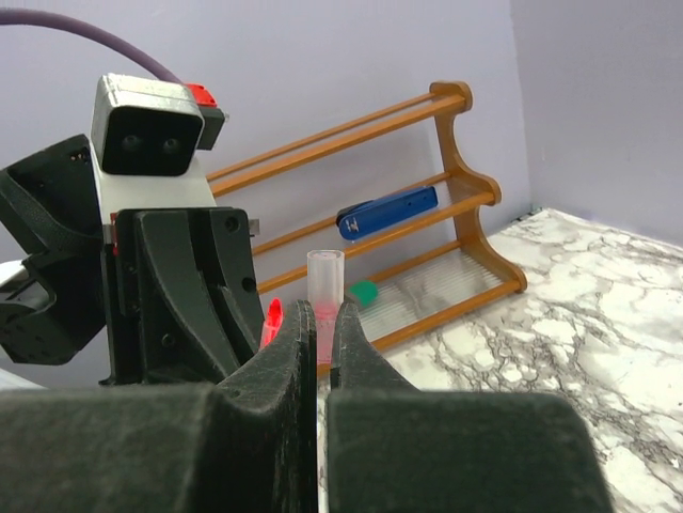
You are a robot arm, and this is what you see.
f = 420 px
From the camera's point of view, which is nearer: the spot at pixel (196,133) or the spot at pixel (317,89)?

The spot at pixel (196,133) is closer to the camera.

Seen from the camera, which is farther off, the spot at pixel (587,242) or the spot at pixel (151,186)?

The spot at pixel (587,242), it's more distant.

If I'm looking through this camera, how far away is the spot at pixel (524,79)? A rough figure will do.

About 78 cm.

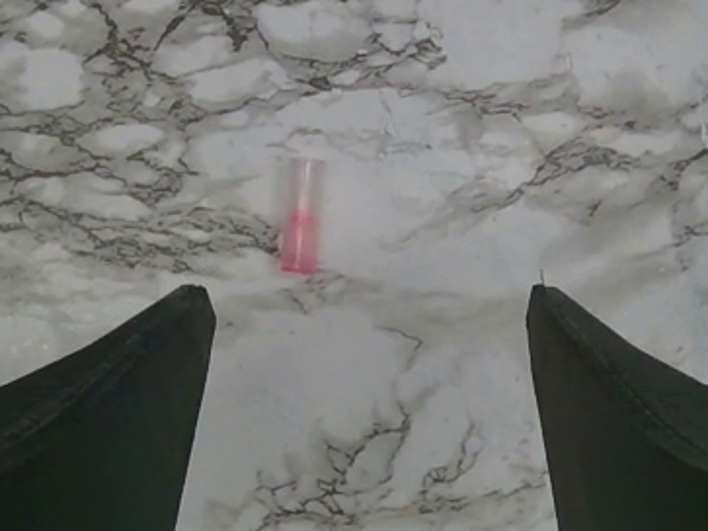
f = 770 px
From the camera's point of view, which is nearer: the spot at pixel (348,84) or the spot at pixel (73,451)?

The spot at pixel (73,451) is closer to the camera.

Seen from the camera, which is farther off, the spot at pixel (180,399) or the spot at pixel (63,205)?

The spot at pixel (63,205), it's more distant.

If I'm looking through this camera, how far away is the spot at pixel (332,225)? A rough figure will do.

About 27 cm.

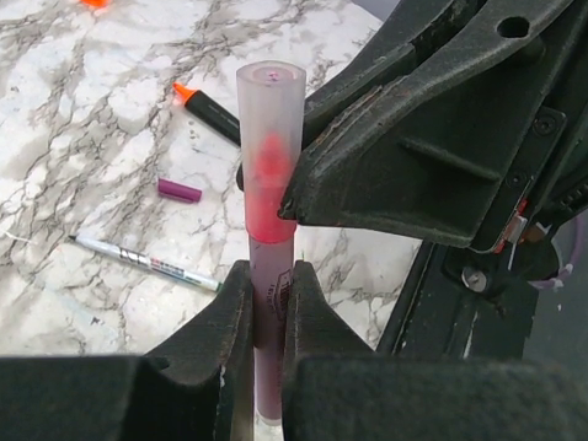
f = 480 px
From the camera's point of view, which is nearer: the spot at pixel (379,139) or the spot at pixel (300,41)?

The spot at pixel (379,139) is closer to the camera.

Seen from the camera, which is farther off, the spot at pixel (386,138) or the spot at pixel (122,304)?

The spot at pixel (122,304), it's more distant.

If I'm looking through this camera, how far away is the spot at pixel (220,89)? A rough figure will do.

About 54 cm.

